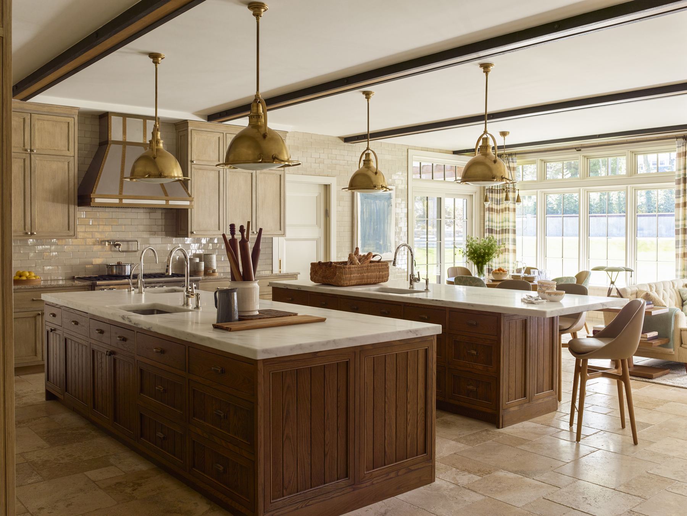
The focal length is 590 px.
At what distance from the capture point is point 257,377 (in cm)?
263

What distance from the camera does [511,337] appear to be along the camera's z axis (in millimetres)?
4285

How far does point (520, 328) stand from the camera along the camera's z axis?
436 cm

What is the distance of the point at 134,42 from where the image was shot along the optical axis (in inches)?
172

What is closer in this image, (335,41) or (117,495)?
(117,495)

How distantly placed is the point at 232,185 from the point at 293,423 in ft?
16.7

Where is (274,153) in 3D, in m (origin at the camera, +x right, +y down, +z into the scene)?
(-0.39, -0.59, 3.33)

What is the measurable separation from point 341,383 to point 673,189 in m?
7.95

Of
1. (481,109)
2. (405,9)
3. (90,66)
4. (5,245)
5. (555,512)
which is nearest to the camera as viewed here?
(5,245)

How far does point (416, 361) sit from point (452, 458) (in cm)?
89

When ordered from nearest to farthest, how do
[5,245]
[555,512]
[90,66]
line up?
1. [5,245]
2. [555,512]
3. [90,66]

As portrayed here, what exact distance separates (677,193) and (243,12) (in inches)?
287

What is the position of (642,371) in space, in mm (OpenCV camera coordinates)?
(3062, 1161, 6008)

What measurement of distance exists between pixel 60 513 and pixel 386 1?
11.2 ft

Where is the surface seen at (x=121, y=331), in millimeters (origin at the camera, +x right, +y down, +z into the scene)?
(-1429, 475, 3775)

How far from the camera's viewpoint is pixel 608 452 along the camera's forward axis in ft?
12.6

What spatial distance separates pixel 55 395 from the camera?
16.5ft

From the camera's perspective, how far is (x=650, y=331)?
629 cm

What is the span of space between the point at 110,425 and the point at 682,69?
5555 millimetres

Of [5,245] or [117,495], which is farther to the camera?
[117,495]

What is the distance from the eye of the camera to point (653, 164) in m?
9.06

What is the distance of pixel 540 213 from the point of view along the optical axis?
34.2 ft

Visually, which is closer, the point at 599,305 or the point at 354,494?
the point at 354,494
